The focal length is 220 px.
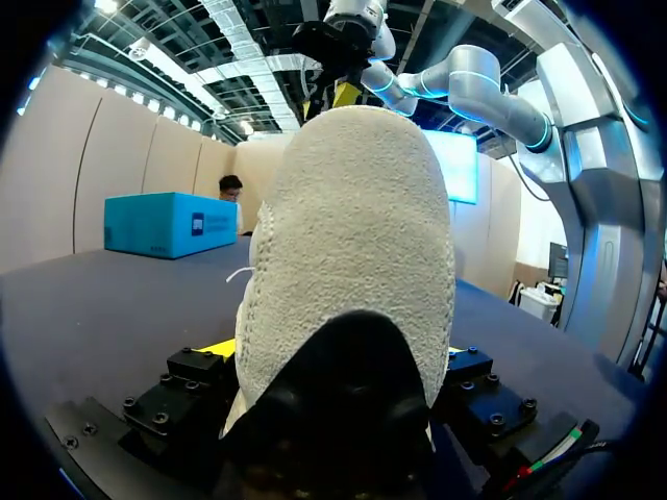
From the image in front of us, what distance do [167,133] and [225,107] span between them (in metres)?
3.51

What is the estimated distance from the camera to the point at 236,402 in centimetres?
6.4

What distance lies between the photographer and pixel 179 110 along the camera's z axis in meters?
3.47

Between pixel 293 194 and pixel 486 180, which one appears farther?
pixel 486 180

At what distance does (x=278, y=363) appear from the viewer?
0.169ft

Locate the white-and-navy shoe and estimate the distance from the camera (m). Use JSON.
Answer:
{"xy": [354, 229], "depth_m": 0.052}

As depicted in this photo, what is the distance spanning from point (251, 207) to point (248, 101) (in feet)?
11.52

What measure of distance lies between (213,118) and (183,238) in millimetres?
5769

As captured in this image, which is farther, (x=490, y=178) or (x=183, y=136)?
(x=490, y=178)

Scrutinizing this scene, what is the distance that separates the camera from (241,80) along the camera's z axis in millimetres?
3115

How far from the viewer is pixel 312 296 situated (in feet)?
0.17

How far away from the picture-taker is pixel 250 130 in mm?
4971

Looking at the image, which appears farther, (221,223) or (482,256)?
(482,256)

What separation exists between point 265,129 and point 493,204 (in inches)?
215.69

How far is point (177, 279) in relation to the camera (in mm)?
267

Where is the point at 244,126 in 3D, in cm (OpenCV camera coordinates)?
(-230.6, -342.3, 481.0)

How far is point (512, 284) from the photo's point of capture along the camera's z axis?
7.625 feet

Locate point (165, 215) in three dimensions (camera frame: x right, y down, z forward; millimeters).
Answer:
(-344, -84, 357)
